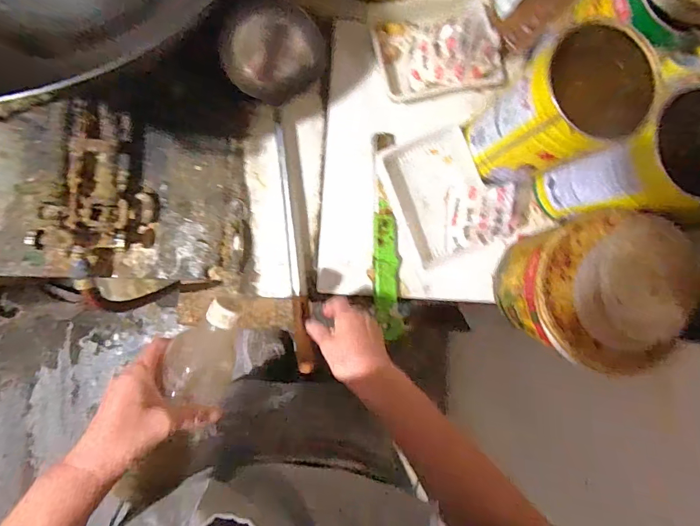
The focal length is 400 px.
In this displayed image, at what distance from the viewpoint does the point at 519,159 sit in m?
0.486

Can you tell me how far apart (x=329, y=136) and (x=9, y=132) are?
427 mm

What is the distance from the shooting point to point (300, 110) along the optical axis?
1.874ft

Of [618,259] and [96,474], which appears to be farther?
[618,259]

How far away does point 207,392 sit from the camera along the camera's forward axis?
0.393 m

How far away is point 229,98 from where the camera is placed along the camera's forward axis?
24.09 inches

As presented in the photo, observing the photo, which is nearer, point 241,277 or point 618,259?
point 618,259

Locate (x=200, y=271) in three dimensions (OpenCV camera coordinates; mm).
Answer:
(-208, 11, 568)

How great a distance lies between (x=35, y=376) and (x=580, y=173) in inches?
53.47

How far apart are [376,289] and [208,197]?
0.889ft

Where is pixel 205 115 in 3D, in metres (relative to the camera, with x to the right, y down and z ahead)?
(-0.221, -0.226, 0.610)

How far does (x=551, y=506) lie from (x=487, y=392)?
0.686 feet

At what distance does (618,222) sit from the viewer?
1.450 ft

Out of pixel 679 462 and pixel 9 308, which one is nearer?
pixel 679 462

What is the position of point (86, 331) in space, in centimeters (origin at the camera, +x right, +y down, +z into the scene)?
(-72.6, 18.7, 114.0)

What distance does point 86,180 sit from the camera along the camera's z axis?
534 mm

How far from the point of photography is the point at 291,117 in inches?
22.38

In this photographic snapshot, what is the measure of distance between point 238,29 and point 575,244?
19.37 inches

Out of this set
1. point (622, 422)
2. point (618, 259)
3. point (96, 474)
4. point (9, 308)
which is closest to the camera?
point (96, 474)

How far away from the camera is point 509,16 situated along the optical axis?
574 mm

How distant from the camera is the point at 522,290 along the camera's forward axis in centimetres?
50.2

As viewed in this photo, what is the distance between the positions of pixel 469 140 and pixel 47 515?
1.953 ft

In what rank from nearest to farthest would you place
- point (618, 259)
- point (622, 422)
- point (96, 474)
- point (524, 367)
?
point (96, 474)
point (618, 259)
point (622, 422)
point (524, 367)
